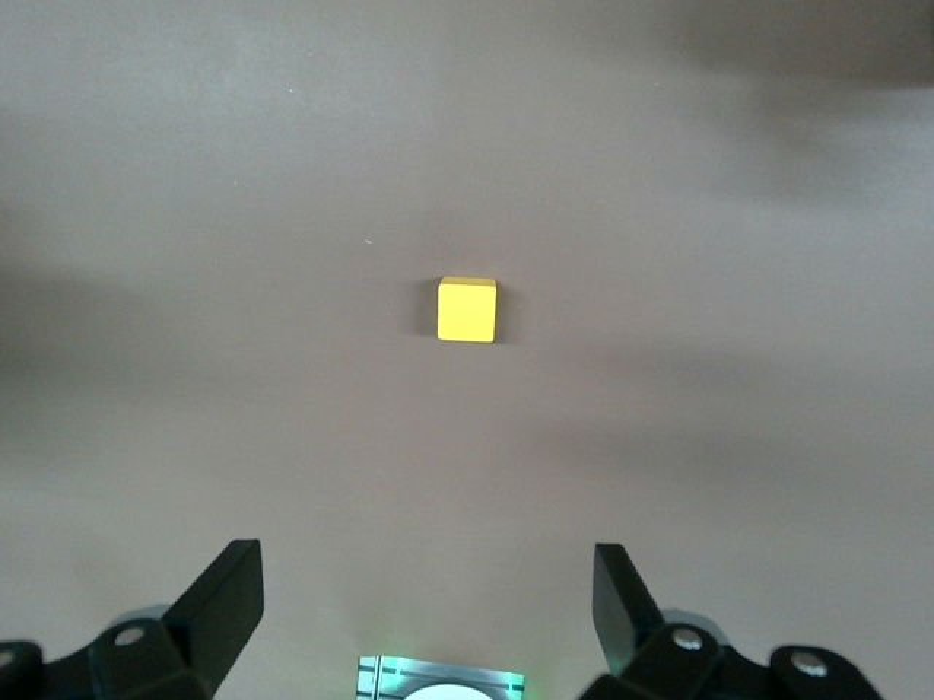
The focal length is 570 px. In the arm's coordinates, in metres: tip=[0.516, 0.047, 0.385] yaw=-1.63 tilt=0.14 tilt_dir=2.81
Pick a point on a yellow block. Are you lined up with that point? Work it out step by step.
Yellow block: pixel (464, 298)
Spot straight below the gripper: (468, 322)
Gap right in the picture: about -0.003 m
Gap up in the picture: about 0.022 m
Picture right, in the arm's axes = (cos(yaw), sin(yaw)) = (cos(-1.63), sin(-1.63)) = (-0.059, -0.998)
Picture up, in the arm's axes = (-sin(yaw), cos(yaw)) = (0.998, -0.059)
Move = gap right * picture right + gap up * picture up = -0.003 * (-0.059, -0.998) + 0.022 * (0.998, -0.059) = (0.022, 0.002) m
Target = tip + move = (0.516, 0.047) + (0.022, 0.002) = (0.538, 0.049) m
Length of the move = sqrt(0.022^2 + 0.002^2) = 0.022 m
Lined up (within 0.02 m)? 0.022 >= 0.02, so no
